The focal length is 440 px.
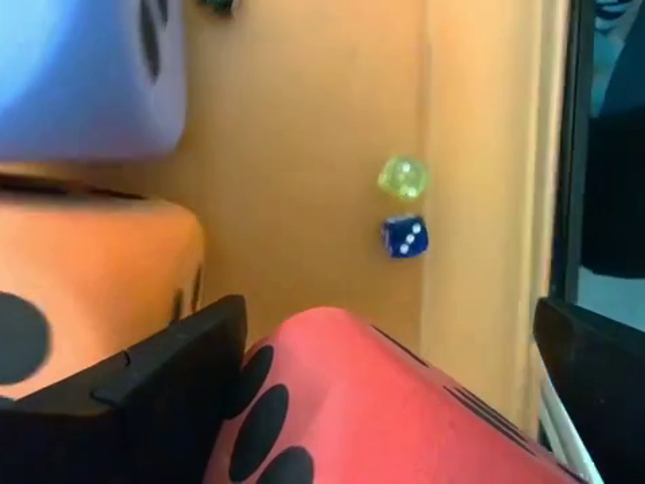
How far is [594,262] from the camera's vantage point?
0.503 m

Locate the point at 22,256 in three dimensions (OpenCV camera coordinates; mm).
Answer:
(-51, 2, 76)

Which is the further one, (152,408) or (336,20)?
(336,20)

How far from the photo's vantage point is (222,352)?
92 mm

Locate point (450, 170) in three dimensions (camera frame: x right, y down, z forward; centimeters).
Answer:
(5.1, -2.8, 16.9)

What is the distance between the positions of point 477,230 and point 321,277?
0.067 metres

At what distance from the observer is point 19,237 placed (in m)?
0.077

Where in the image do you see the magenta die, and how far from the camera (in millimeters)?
[374, 402], 60 millimeters

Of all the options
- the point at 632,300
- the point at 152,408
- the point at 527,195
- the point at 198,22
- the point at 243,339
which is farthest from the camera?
the point at 632,300

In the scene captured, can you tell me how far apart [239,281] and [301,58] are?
84 mm

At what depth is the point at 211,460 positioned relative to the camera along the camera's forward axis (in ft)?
0.287

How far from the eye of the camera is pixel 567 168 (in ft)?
0.577

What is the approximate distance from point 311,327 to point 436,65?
0.123m

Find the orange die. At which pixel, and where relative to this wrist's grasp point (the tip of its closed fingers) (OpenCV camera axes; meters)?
[45, 291], offset (-0.064, -0.012, -0.032)

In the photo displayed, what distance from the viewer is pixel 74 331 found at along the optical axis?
0.258 ft

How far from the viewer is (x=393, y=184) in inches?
6.58

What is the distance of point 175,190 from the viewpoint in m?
0.158

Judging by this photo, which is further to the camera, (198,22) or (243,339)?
(198,22)

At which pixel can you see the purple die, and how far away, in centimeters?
[45, 74], 7.6 centimeters

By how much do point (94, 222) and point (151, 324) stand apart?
0.075ft
